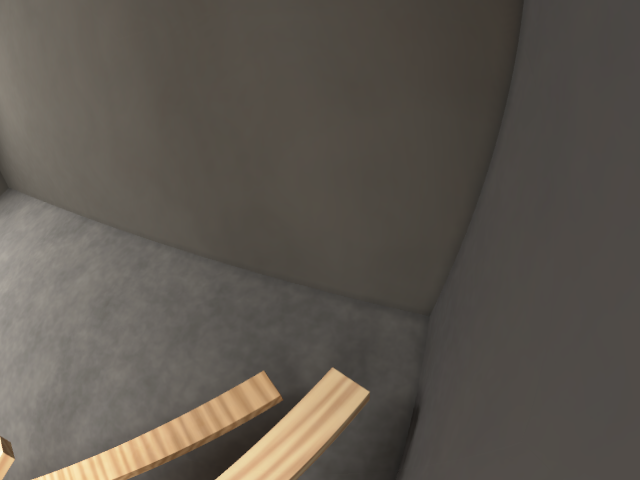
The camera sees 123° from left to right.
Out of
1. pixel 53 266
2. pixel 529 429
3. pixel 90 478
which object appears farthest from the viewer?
pixel 53 266

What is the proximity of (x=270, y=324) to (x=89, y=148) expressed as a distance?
120.7cm

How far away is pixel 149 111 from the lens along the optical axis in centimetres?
84.2

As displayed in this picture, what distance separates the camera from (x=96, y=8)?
0.58m

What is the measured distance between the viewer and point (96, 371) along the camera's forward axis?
89.1 cm

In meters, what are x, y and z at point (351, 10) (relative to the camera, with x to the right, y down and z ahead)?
(0.065, -0.477, 0.489)

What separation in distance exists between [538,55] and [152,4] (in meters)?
0.94

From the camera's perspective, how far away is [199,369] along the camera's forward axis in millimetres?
942

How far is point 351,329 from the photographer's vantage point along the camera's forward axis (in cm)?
105.8

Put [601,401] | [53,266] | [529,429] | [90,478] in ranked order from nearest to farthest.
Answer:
[601,401]
[529,429]
[90,478]
[53,266]

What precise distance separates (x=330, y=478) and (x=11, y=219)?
10.723ft

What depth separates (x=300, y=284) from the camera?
1.21 metres

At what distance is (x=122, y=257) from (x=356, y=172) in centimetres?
132.1

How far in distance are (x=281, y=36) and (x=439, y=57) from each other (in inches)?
13.97

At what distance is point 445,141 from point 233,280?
99.0 centimetres

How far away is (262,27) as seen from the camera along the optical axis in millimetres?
566

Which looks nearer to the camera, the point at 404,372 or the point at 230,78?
the point at 230,78

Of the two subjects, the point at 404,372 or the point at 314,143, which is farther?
the point at 404,372

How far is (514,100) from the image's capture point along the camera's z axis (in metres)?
0.45

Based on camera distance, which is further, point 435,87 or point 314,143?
point 314,143

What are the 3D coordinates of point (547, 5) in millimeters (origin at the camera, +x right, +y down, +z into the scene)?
(346, -357, 256)

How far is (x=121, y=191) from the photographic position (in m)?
1.23

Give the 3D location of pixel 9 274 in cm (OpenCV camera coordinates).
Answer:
(-215.9, 24.0, 125.1)
